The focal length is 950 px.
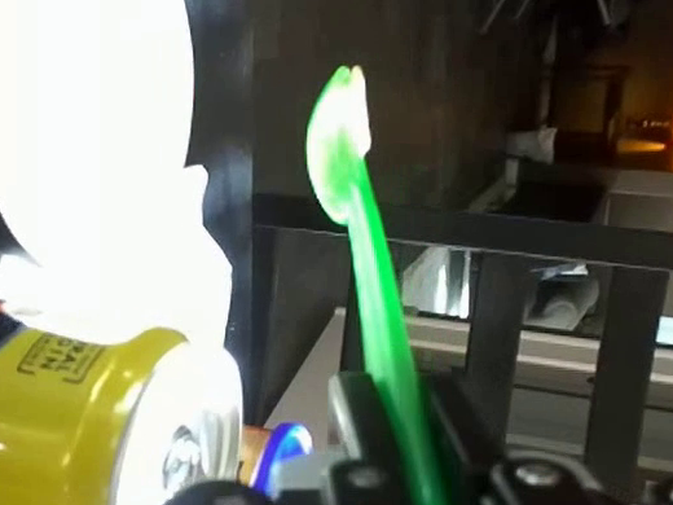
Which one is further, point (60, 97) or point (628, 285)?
point (628, 285)

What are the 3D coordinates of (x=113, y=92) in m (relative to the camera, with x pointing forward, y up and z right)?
(0.290, 0.049, -0.069)

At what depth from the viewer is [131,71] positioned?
0.978 ft

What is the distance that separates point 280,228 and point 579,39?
5.695 meters

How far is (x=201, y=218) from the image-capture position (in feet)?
1.626

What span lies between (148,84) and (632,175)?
6.245m

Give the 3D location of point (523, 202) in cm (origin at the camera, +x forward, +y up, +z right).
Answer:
(591.3, 28.9, 110.4)

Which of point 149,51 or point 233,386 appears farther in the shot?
point 149,51

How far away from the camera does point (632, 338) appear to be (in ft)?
3.190

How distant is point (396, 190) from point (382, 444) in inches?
144.91

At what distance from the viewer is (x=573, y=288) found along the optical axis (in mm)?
4720

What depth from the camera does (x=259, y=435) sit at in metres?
0.471

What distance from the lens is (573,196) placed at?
5.975m

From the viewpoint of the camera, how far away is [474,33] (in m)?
4.730

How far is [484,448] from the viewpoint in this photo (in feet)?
0.460

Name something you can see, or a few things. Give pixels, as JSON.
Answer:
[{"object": "green spoon", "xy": [382, 306]}]

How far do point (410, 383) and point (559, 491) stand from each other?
0.124ft
